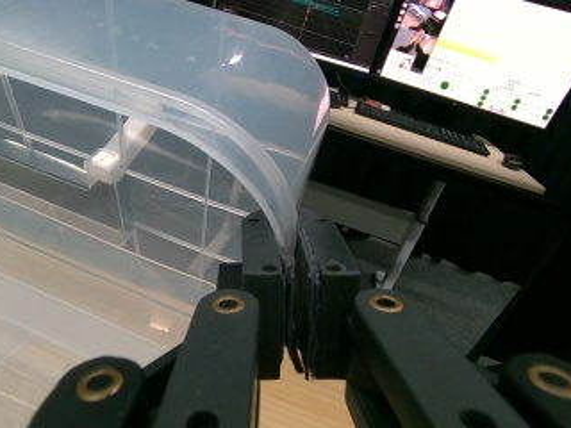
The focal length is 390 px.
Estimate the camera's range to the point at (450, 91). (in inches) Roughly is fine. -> The depth is 55 in.
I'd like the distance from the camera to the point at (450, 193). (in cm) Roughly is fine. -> The camera is 200 cm from the point at (450, 193).
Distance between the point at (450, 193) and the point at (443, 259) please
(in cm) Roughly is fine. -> Approximately 40 cm.
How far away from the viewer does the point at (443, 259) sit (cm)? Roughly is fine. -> The depth is 218 cm.
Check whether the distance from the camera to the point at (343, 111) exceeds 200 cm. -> No
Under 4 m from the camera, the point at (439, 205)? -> Yes
